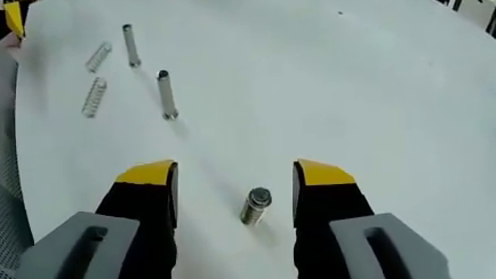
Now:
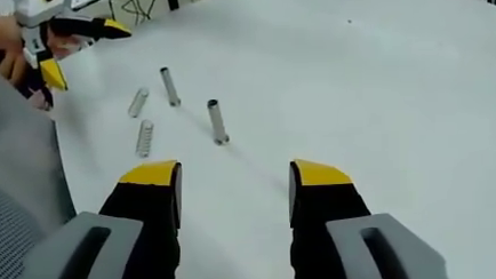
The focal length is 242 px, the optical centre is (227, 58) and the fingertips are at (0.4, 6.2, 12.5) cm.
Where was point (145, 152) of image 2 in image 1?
[91, 112]
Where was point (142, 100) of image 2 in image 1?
[103, 54]
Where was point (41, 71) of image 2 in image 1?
[5, 13]
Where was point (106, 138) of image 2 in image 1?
[59, 91]
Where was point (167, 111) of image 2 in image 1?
[125, 71]
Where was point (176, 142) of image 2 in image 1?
[127, 107]
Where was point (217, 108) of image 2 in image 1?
[168, 80]
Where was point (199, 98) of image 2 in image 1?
[160, 63]
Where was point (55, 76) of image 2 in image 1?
[15, 20]
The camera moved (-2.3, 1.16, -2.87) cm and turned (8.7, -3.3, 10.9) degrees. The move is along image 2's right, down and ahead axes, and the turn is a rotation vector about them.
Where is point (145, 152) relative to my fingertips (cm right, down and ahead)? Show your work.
Same point in image 1: (91, 112)
Lens distortion: too large to triangulate
Estimated depth ≈ 26.1 cm
Right of the camera ≈ -9.9 cm
Down from the camera ≈ 11.1 cm
Offset = (right, down, depth) − fingertips = (-9.9, 11.1, 26.1) − (0.4, 6.2, 12.5) = (-10.3, 4.9, 13.6) cm
Would closing now pinch that exact spot? no
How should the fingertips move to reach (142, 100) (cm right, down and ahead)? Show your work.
Same point in image 1: (103, 54)
Lens distortion: too large to triangulate
Estimated depth ≈ 34.8 cm
Right of the camera ≈ -13.0 cm
Down from the camera ≈ 6.3 cm
Offset = (right, down, depth) − fingertips = (-13.0, 6.3, 34.8) − (0.4, 6.2, 12.5) = (-13.4, 0.1, 22.3) cm
Would closing now pinch that exact spot? no
